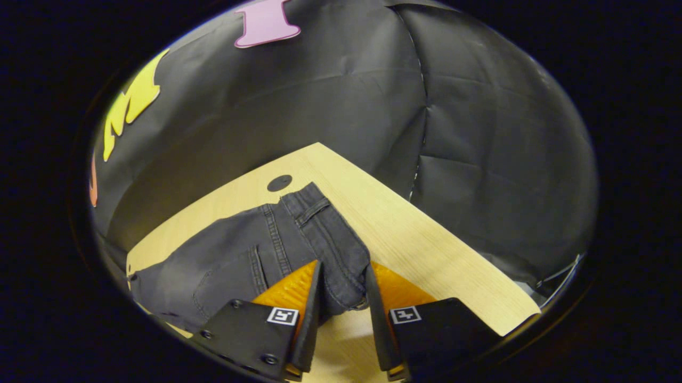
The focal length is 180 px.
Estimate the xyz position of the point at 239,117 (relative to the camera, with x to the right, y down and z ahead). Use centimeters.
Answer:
(-26.7, -22.9, 34.2)

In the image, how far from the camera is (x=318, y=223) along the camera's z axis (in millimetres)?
196

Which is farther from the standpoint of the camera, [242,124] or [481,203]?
[481,203]

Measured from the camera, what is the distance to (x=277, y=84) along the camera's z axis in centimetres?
33.8

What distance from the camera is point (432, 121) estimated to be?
1.741 ft

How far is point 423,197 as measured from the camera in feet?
2.535

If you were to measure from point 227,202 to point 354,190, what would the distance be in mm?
276

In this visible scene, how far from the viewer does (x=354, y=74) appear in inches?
15.71

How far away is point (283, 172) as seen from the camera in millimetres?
362

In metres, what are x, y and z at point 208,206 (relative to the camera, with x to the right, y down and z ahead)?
(-0.324, 0.030, 0.321)

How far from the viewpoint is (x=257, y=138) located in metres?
0.398

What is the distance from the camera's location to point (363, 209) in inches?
8.58

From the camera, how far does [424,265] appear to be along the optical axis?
13.8 cm

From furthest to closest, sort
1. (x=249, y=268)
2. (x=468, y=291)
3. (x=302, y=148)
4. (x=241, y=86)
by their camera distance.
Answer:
(x=302, y=148) → (x=241, y=86) → (x=249, y=268) → (x=468, y=291)

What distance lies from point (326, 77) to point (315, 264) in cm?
51.3

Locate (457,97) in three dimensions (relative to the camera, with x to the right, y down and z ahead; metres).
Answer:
(0.401, -0.387, 0.397)

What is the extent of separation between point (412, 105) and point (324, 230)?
1.904 feet

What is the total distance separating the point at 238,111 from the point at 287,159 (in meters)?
0.208

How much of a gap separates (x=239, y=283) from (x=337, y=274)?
11.7 cm

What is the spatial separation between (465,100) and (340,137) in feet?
1.559

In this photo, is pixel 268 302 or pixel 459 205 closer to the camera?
pixel 268 302

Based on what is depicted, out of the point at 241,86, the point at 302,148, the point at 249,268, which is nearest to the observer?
the point at 249,268
